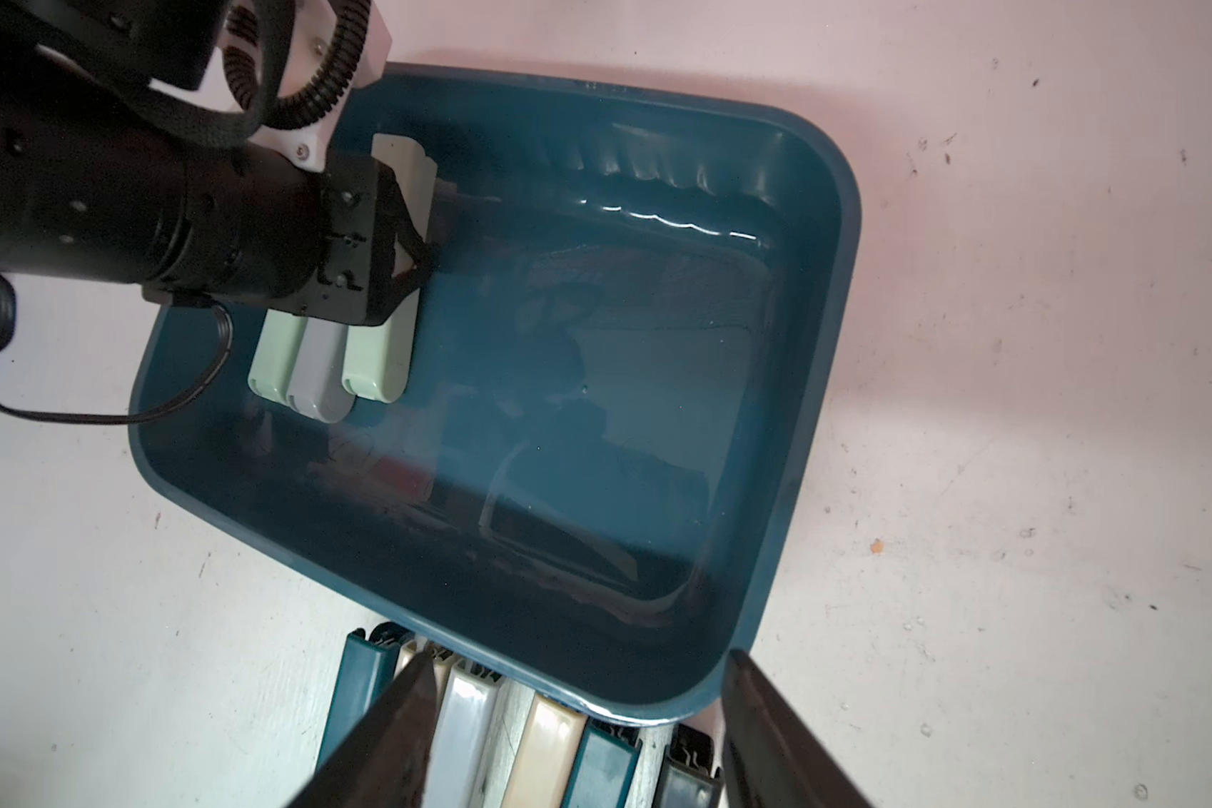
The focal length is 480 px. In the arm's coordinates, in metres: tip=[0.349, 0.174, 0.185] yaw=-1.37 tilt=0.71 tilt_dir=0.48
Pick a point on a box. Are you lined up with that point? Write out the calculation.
Box: pixel (831, 289)
Where the gripper would land, going straight down: (661, 576)
Error right in the image: about 0.076 m
Error up in the image: about 0.111 m
Image right, in the arm's axes = (cos(yaw), sin(yaw)) = (cos(-1.37), sin(-1.37)) = (0.199, -0.980)
Image up, in the arm's axes = (-sin(yaw), cos(yaw)) = (0.980, 0.199)
Move = error right * image right + error up * image up = 0.076 * (0.199, -0.980) + 0.111 * (0.980, 0.199) = (0.124, -0.052) m
Target = tip + move = (0.349, 0.174) + (0.124, -0.052) = (0.473, 0.122) m
Length of the move = sqrt(0.124^2 + (-0.052)^2) = 0.134 m
Lined up (within 0.02 m)? 0.134 >= 0.02, so no
